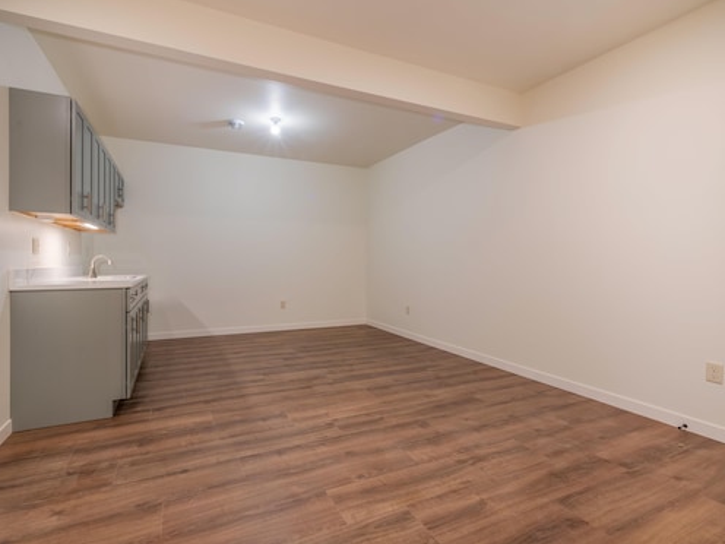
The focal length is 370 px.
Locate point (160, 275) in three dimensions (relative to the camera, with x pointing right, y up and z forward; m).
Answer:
(-2.81, -0.05, 4.97)

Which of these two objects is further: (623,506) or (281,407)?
(281,407)

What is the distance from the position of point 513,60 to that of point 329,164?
3.52 m

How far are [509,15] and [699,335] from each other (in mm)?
2419

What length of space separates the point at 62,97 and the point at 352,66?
1987 millimetres

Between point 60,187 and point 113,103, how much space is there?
1774mm

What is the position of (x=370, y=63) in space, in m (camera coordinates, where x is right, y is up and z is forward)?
(0.06, 1.62, 2.85)

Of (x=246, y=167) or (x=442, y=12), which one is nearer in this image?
(x=442, y=12)

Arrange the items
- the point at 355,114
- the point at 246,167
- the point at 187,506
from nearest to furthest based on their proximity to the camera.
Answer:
the point at 187,506 < the point at 355,114 < the point at 246,167

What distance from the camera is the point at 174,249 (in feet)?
16.5

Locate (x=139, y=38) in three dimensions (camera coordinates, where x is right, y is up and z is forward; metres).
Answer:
(-1.34, 1.39, 2.14)

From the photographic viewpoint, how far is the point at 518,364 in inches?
144

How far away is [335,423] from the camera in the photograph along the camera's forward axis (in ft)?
8.15

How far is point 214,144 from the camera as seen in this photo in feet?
16.1

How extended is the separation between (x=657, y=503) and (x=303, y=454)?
5.70 feet

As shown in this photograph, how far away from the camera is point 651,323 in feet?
8.80

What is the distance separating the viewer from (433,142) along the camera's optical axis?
15.8 feet

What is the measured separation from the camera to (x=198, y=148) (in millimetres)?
5111

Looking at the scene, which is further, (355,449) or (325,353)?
(325,353)

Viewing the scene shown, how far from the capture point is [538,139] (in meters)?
3.45

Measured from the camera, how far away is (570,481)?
6.18 feet

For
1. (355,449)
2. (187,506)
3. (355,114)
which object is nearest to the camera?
(187,506)

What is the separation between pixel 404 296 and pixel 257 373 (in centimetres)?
257
